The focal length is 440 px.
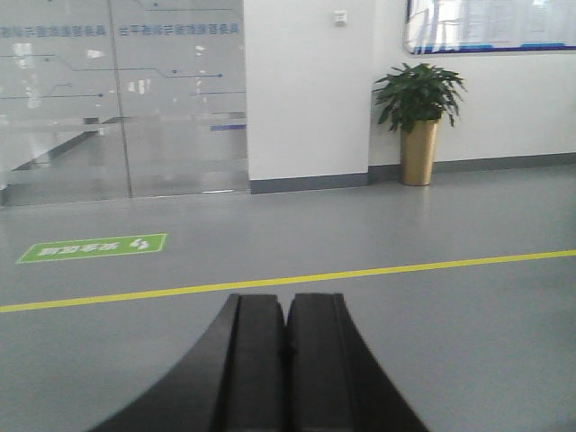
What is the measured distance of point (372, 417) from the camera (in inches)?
3.43

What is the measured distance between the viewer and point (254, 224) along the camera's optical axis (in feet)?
8.955

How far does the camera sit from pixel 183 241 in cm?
250.1

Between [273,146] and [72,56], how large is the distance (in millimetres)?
1454

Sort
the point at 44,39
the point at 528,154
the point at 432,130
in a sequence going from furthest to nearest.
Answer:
the point at 528,154 > the point at 432,130 > the point at 44,39

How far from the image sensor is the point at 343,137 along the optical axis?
10.953 feet

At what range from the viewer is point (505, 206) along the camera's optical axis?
2.922 meters

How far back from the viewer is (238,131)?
126.75 inches

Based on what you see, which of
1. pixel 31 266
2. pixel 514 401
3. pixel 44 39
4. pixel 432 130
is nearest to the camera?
pixel 514 401

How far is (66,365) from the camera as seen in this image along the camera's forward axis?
150.3cm

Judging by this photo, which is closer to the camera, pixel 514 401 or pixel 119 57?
pixel 514 401

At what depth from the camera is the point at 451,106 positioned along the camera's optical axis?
3.628 m

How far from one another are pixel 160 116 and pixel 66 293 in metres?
1.515

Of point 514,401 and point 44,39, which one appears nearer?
point 514,401

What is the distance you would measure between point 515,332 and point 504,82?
2.610 metres

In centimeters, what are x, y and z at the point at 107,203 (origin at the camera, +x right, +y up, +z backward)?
(-120.2, -5.3, -316.2)

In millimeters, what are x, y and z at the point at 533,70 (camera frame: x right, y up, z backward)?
(2038, 1007, -3616)

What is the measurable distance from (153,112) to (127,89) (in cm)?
21.9

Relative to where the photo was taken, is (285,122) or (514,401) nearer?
(514,401)

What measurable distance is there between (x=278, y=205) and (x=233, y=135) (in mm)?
618

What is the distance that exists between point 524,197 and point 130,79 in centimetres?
277.7

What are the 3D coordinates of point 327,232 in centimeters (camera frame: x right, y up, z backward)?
(28.1, -21.0, -257.4)

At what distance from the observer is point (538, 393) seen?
133.1cm
